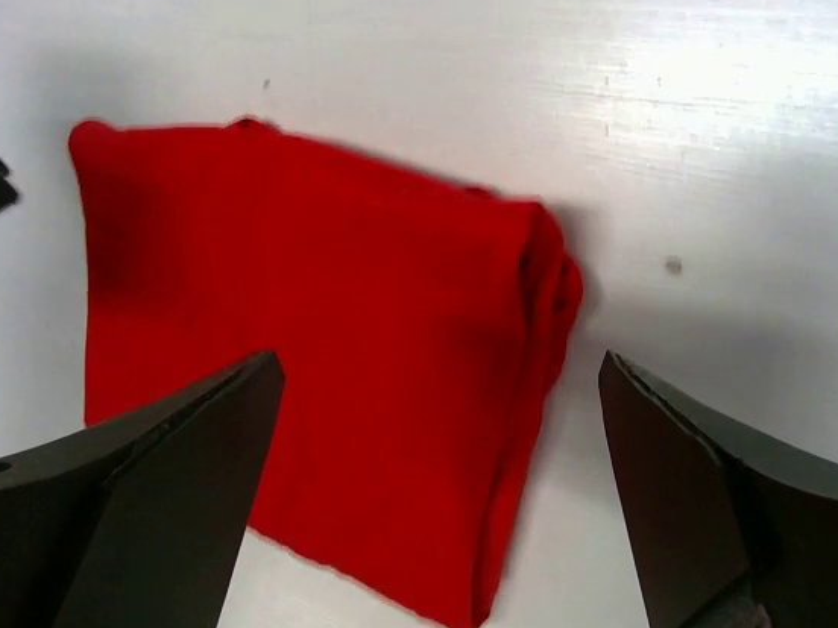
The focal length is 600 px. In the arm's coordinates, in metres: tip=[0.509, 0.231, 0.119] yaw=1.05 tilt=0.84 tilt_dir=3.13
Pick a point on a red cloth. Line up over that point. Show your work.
Red cloth: pixel (412, 298)
Spot straight below the gripper: (552, 312)
Gap right in the picture: about -0.062 m
Gap up in the picture: about -0.001 m
Picture right, in the arm's axes = (cos(yaw), sin(yaw)) = (cos(1.05), sin(1.05)) = (0.498, 0.867)
Picture up, in the arm's axes = (-sin(yaw), cos(yaw)) = (-0.867, 0.498)
Move = gap right * picture right + gap up * picture up = -0.062 * (0.498, 0.867) + (-0.001) * (-0.867, 0.498) = (-0.030, -0.054) m
New position = tip + move = (0.509, 0.231) + (-0.030, -0.054) = (0.479, 0.177) m
Distance to move = sqrt((-0.030)^2 + (-0.054)^2) = 0.062 m
Lined up before the move (within 0.02 m)? 0.062 >= 0.02, so no
